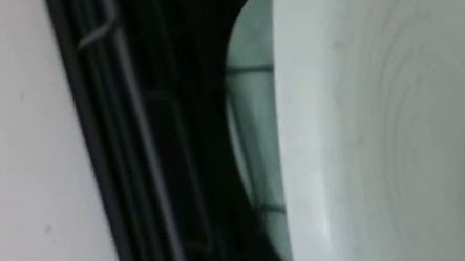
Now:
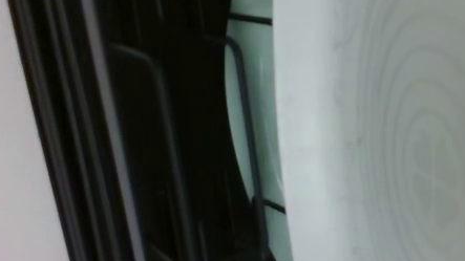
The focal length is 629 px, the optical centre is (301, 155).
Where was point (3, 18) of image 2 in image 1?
[61, 87]
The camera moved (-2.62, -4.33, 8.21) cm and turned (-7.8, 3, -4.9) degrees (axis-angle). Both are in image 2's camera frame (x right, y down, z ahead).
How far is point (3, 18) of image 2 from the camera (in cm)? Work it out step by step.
Match in image 1: (61, 87)
Lens distortion: small
Without the rotation = (61, 87) rotated by (7.8, -3, 4.9) degrees = (26, -27)
Disparity in y = -27 - 18 = -45 px
Pixels from centre = -27 - 155 = -182 px
Depth = (focal length · move down - pixels from centre · move ahead) / disparity = (629 · (-4.33) - (-182) · 8.21) / (-45) = (-2723.57 - (-1494.22)) / (-45) = -1229.35 / (-45) = 27.3 cm
